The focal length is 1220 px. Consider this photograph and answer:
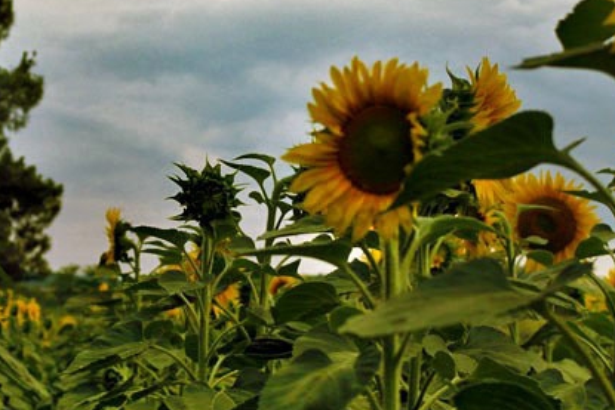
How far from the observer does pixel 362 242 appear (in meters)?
1.83

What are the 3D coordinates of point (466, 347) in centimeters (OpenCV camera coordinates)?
(25, 22, 198)

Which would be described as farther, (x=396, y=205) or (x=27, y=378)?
(x=27, y=378)

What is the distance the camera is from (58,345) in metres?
8.21

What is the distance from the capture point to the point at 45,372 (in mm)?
6745

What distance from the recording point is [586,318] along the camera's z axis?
101 inches

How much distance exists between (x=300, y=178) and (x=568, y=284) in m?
0.57

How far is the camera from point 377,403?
5.04 feet

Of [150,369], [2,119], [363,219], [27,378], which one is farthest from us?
[2,119]

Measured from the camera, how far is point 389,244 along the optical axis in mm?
1590

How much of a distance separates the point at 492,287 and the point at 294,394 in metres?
0.27

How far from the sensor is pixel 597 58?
3.61 ft

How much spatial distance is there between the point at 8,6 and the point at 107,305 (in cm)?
2410

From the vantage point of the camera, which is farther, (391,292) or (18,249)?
(18,249)

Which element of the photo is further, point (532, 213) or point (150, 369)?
point (150, 369)

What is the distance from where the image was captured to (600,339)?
2375mm

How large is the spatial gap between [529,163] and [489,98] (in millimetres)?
715

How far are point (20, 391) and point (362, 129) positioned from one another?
378 cm

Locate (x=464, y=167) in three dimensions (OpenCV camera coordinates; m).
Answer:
(0.14, -0.03, 1.11)

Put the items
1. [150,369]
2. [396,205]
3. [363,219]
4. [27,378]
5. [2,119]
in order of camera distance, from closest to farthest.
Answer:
[396,205] → [363,219] → [150,369] → [27,378] → [2,119]

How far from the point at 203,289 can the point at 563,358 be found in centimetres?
82

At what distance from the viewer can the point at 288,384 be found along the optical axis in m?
1.32

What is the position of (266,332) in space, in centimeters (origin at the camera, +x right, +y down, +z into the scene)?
(-9, 27, 261)
